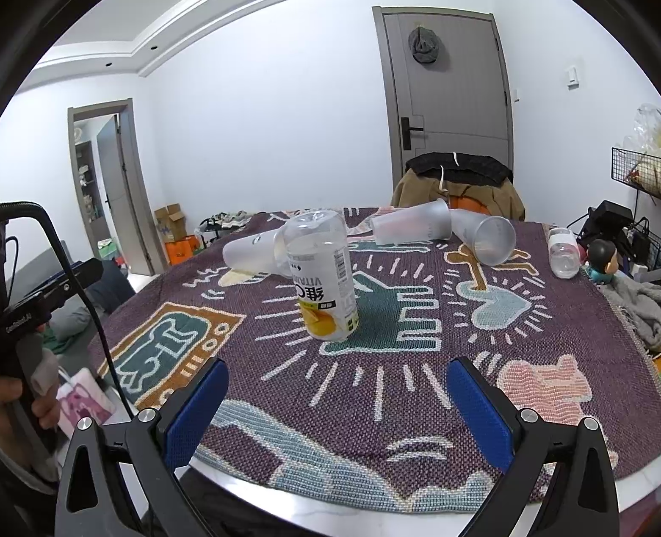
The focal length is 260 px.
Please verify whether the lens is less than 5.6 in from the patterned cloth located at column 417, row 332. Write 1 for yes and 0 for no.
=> 0
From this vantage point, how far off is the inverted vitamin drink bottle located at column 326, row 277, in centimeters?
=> 24.6 cm
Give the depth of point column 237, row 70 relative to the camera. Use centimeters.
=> 159.1 cm
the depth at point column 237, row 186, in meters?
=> 2.084 m
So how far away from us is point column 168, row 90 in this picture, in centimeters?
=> 175.8 cm
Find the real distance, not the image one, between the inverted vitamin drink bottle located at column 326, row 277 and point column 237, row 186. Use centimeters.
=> 213.1 cm
